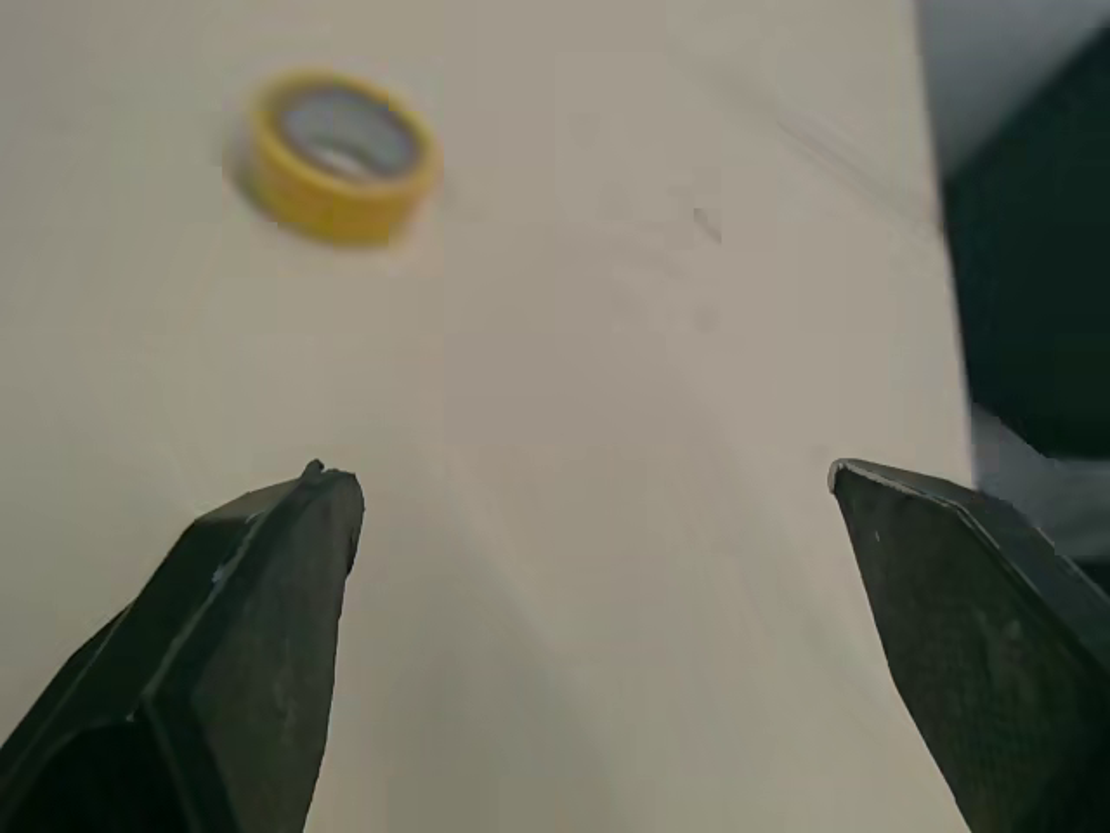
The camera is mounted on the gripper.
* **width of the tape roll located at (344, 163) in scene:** 5 cm
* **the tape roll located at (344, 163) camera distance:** 19 cm
